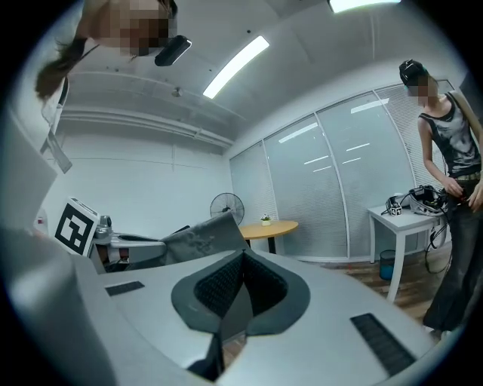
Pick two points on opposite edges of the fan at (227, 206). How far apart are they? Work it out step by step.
Physical size ≈ 73.0 cm
Opposite edges: (212, 202), (244, 211)
Apparent size = √((244 - 212)² + (211 - 202)²) = 33 px
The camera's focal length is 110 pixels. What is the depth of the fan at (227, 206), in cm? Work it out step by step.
Distance = focal length · physical size / apparent size = 110 · 73.0 / 33 = 243.3 cm
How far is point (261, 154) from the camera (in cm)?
227.6
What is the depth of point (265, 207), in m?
2.206
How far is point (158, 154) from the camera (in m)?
1.981
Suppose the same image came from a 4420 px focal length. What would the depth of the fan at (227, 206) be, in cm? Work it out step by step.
Distance = focal length · physical size / apparent size = 4420 · 73.0 / 33 = 9777.6 cm
